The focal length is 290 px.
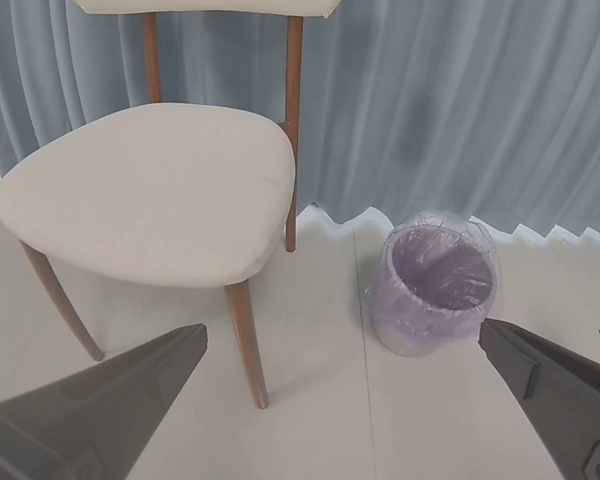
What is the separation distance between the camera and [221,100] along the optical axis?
2.124 ft

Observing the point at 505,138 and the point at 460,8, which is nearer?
the point at 460,8

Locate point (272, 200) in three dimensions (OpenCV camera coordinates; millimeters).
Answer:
(-31, -44, 326)

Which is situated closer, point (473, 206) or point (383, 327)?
point (383, 327)

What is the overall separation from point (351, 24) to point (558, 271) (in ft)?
3.473

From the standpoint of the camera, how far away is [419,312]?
485mm

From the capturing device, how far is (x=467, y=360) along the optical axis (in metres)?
0.633

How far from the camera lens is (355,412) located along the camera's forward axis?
22.24 inches

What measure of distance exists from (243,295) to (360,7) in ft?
1.955

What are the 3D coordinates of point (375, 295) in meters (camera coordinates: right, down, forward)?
(0.149, 0.115, 0.581)

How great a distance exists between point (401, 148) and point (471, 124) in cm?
22.2

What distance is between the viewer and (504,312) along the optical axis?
0.724 meters

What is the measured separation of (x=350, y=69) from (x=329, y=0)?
1.016 feet

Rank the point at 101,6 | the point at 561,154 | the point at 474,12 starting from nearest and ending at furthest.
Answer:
the point at 101,6 < the point at 474,12 < the point at 561,154

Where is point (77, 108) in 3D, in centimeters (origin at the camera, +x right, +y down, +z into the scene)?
(-63.2, -32.9, 66.1)

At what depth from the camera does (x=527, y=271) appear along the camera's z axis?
2.698 feet

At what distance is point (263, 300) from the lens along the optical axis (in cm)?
74.0

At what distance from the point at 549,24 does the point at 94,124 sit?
39.06 inches

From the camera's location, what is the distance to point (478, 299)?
49.5cm

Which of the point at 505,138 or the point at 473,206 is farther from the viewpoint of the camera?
the point at 473,206

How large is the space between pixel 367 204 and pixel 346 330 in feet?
1.371

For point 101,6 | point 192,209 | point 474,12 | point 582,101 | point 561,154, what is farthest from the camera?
point 561,154

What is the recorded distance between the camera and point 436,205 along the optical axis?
3.039ft
